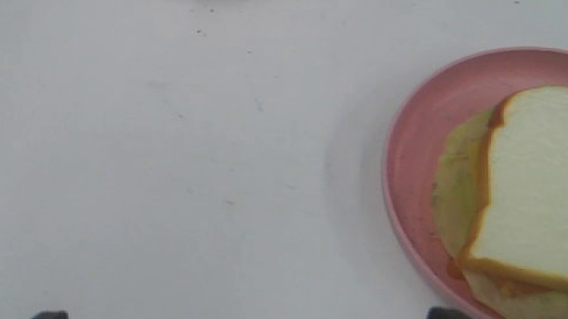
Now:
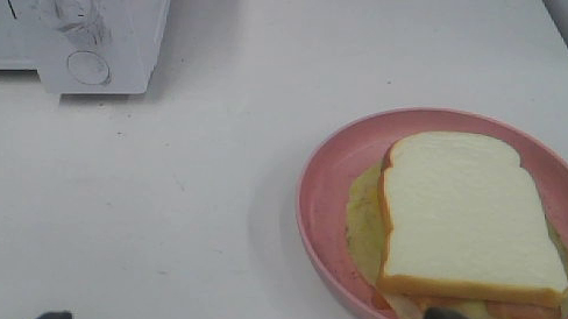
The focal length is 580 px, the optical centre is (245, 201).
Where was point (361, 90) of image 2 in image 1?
[480, 8]
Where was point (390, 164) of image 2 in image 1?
[501, 123]
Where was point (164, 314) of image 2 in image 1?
[228, 248]
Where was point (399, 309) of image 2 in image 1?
[476, 286]
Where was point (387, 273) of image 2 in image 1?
[472, 254]
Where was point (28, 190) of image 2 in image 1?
[100, 87]
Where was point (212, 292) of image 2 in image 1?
[279, 231]
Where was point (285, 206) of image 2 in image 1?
[370, 144]
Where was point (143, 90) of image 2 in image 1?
out of view
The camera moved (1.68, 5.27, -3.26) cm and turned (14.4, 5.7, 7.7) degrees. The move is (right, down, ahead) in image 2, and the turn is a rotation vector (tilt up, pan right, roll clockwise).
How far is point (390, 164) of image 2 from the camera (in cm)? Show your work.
Same point in image 1: (501, 123)
Lens distortion: small
With the camera's turn undone = (501, 123) rotated by (-14.4, -5.7, -7.7) degrees = (430, 241)
Shift in y = 241 − 164 = 77 px
Pixels from centre = 241 − 201 = 40 px
Depth = (focal length × move down − pixels from centre × move ahead) ÷ shift = (580 × 5.27 − 40 × (-3.26)) ÷ 77 = (3056.6 − (-130.4)) ÷ 77 = 3187 ÷ 77 = 41.4 cm
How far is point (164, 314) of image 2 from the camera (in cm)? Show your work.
Same point in image 1: (228, 248)
Lens distortion: small
With the camera's turn undone = (228, 248) rotated by (-14.4, -5.7, -7.7) degrees = (184, 408)
Shift in y = 408 − 314 = 94 px
Pixels from centre = 408 − 201 = 207 px
Depth = (focal length × move down − pixels from centre × move ahead) ÷ shift = (580 × 5.27 − 207 × (-3.26)) ÷ 94 = (3056.6 − (-674.82)) ÷ 94 = 3731.42 ÷ 94 = 39.7 cm
